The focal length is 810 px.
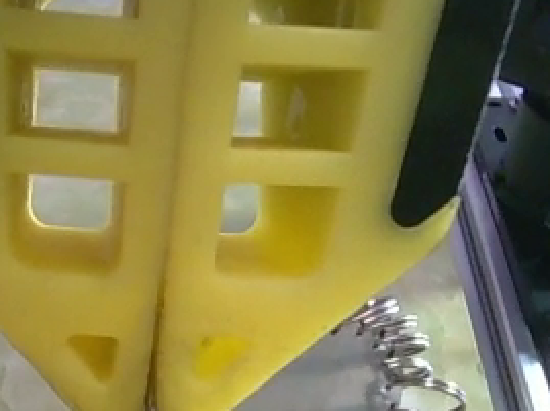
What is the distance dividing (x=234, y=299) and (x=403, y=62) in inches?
1.02

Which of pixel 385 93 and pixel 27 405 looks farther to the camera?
pixel 27 405

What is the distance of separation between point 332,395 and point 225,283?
30.1 centimetres

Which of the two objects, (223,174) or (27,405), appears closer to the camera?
(223,174)

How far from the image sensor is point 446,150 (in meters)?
0.07

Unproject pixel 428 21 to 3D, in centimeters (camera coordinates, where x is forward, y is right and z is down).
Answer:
(6.6, 1.2, -1.5)

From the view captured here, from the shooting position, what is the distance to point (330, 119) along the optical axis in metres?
0.07

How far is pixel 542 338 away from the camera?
404 millimetres

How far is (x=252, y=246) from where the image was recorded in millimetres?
81

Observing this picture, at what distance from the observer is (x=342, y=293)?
7.7 cm

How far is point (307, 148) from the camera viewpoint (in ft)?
0.23

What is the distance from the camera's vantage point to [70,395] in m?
0.08

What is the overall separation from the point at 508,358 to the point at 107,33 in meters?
0.36

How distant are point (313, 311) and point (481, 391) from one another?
316 mm

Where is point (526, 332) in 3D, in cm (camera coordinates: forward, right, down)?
(40.6, 11.7, 6.0)

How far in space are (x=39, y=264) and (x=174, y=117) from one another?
19 mm

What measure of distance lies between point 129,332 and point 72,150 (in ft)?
0.06

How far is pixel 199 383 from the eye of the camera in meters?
0.08

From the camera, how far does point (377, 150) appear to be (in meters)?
0.07

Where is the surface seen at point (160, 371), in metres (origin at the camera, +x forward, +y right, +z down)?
(0.078, -0.011, 0.016)
